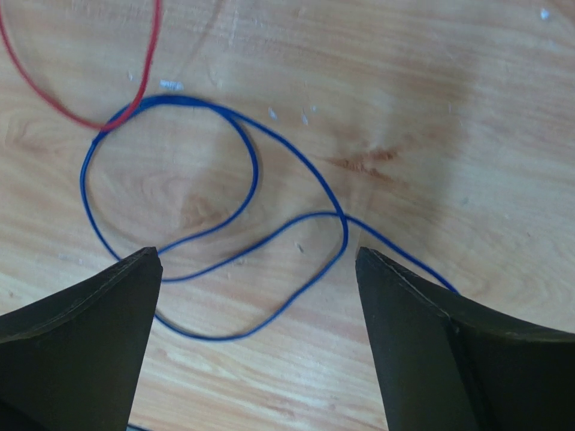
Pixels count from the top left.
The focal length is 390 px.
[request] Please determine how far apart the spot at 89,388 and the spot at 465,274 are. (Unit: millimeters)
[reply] About 133 millimeters.
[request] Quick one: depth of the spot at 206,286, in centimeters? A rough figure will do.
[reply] About 17 centimeters.
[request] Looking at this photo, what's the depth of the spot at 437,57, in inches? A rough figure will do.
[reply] About 5 inches.
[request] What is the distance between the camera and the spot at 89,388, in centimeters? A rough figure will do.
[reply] About 9 centimeters.
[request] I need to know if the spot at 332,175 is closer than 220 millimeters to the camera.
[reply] Yes.
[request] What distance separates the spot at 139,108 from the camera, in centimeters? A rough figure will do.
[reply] About 14 centimeters.
